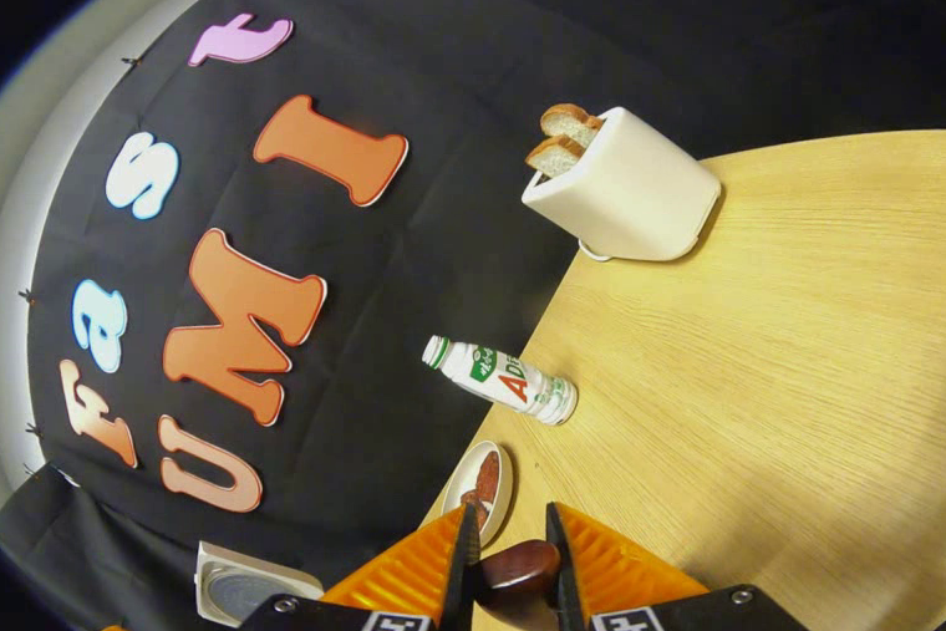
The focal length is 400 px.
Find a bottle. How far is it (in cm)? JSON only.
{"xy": [488, 371], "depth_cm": 39.5}
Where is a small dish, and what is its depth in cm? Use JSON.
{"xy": [467, 471], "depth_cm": 58.3}
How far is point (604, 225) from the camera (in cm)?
37.0
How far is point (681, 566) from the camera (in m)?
0.198
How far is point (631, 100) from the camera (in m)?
0.690
